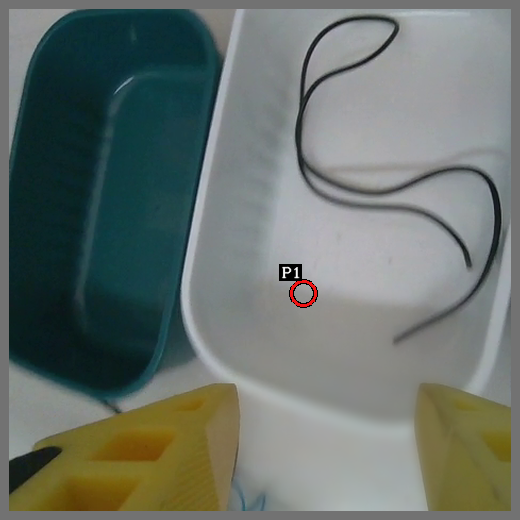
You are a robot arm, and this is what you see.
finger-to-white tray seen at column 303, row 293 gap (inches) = 6.9
